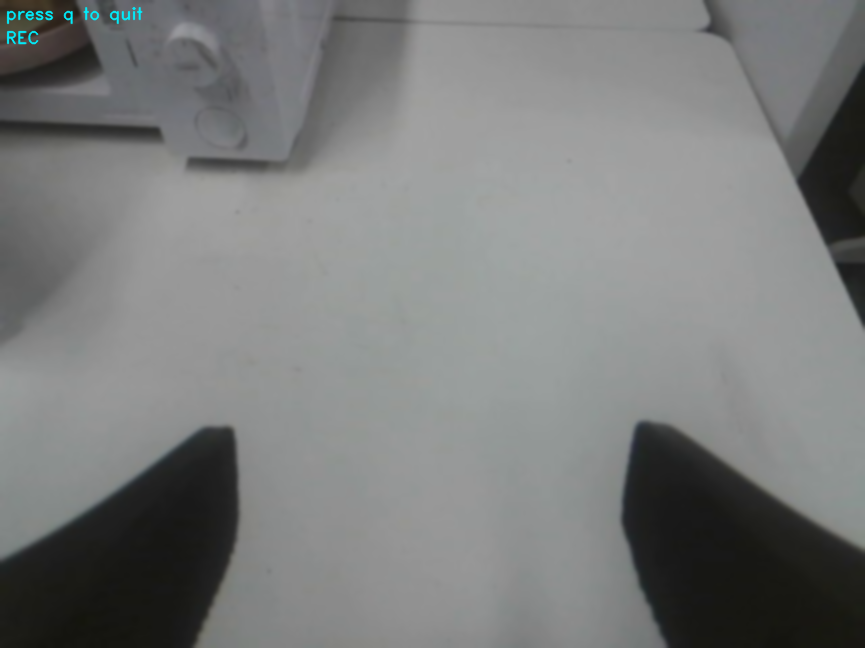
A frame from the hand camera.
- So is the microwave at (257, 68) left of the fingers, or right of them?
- left
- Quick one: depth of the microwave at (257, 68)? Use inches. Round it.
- approx. 18 inches
